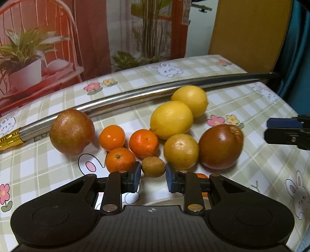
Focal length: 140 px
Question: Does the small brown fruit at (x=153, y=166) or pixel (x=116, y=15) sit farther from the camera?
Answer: Pixel (x=116, y=15), I'd say.

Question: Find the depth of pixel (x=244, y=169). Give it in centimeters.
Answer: Roughly 19.0cm.

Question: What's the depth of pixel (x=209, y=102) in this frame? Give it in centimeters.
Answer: I'd say 28.7cm.

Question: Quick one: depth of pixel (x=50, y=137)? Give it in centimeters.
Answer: Maybe 16.2cm.

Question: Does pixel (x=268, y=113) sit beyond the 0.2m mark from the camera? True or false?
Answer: true

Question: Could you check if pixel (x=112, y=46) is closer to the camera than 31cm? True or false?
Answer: false

